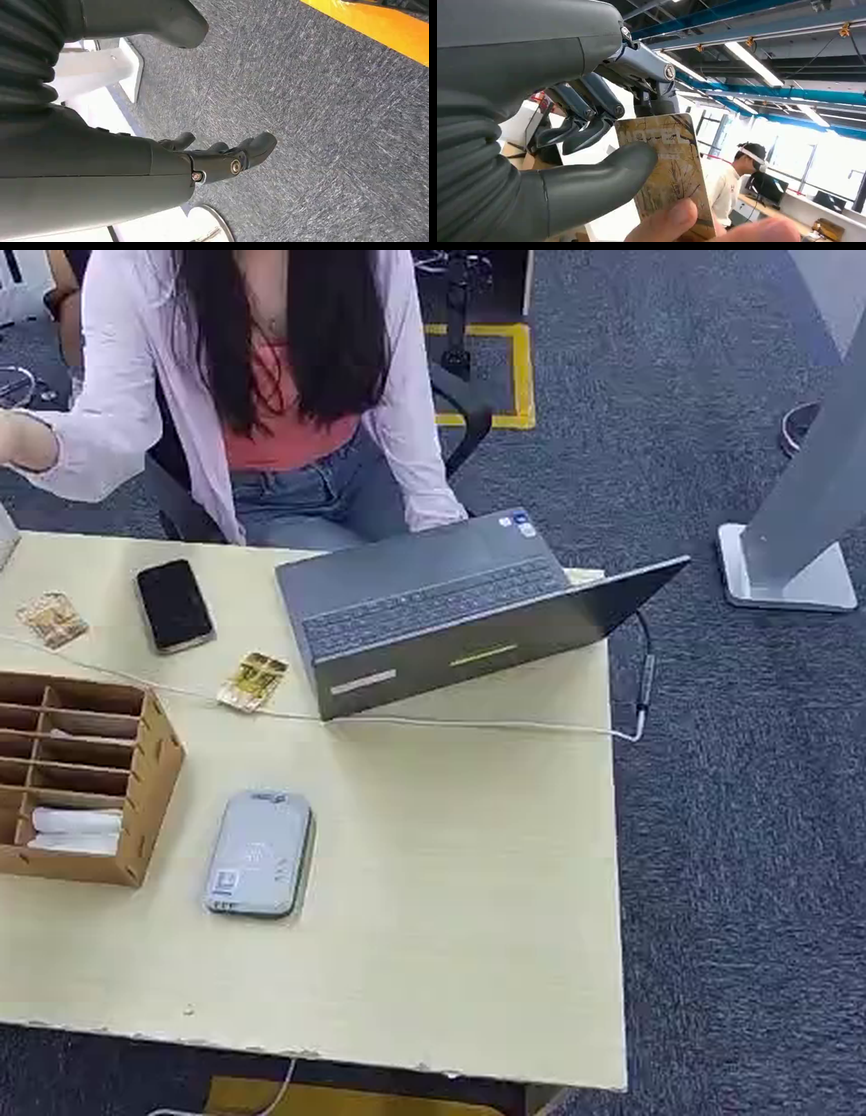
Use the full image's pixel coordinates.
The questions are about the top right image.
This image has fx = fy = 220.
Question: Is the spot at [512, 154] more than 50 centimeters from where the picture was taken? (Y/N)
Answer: Y

